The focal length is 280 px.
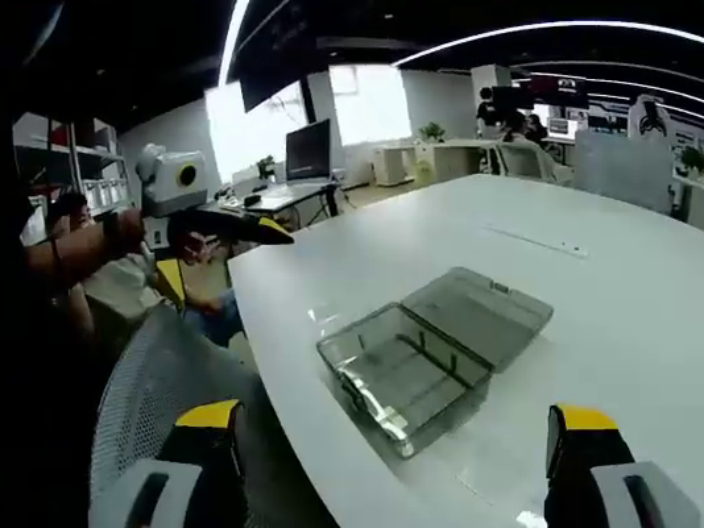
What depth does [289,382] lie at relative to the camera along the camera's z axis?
32.1 centimetres

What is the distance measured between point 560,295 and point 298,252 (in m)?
0.610

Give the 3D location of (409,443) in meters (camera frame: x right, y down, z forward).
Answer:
(0.042, 0.144, 0.186)

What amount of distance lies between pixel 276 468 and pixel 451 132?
6136 mm

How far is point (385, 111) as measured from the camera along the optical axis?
4576mm

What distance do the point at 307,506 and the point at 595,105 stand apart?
565.3 centimetres

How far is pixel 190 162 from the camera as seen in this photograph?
0.246 metres

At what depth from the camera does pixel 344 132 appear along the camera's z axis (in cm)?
443.6

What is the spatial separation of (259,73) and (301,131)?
0.326 meters

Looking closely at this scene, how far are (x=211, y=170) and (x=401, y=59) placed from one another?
381.3 cm

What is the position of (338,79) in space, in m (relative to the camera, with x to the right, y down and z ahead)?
(-0.346, -3.237, 4.097)

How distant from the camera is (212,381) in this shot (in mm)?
268

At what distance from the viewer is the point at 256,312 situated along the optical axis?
19.42 inches

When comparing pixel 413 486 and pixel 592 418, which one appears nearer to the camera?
pixel 592 418

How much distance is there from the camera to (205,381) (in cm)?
25.5

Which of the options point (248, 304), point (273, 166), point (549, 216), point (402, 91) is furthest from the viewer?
point (402, 91)

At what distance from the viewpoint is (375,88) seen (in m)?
4.371

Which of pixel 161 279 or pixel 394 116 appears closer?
pixel 161 279

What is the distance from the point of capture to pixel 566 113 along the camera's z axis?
211.7 cm

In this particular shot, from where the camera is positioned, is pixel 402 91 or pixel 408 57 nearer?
pixel 408 57

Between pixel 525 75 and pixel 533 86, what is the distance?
339.1cm

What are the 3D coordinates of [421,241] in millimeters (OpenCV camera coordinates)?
(157, -52, 618)

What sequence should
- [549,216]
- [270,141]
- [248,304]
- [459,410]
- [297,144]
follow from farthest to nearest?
[270,141], [297,144], [549,216], [248,304], [459,410]
